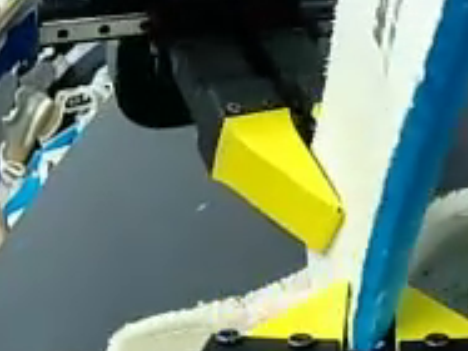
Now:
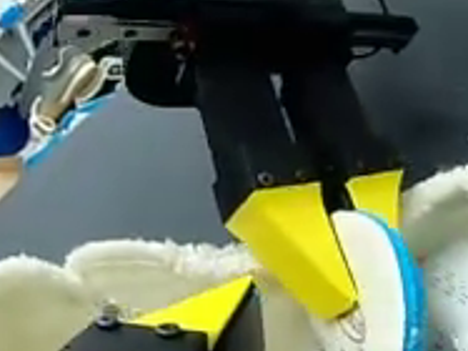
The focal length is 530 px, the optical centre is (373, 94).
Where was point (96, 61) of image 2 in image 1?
[52, 97]
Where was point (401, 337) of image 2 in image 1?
moved
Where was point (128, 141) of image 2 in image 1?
[107, 186]
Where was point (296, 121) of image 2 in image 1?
moved
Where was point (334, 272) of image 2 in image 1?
moved
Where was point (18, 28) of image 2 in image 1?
out of view
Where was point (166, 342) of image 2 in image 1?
on the gripper
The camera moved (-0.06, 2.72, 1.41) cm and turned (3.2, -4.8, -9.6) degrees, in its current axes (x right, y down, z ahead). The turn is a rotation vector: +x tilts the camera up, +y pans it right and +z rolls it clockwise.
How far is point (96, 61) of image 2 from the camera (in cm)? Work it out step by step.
In image 1: (52, 97)
Lens distortion: too large to triangulate
Depth ≈ 113.4 cm
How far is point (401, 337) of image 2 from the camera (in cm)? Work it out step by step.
In image 1: it moved, so can't triangulate
Depth ≈ 11.2 cm
